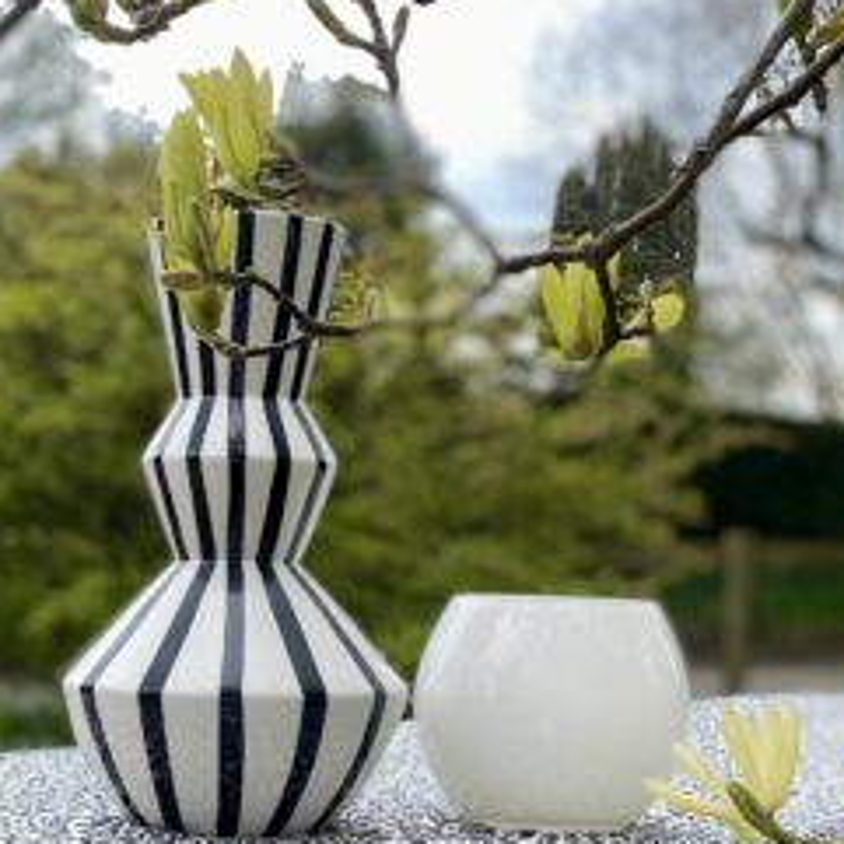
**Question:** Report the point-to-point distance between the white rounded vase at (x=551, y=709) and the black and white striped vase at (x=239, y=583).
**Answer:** 0.18 m

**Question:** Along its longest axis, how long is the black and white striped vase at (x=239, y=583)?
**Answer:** 0.34 m

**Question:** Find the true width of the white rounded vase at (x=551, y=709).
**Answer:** 0.15 m

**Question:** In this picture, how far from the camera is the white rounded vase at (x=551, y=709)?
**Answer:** 1.37 m

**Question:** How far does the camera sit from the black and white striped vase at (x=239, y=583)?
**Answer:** 1.38 m

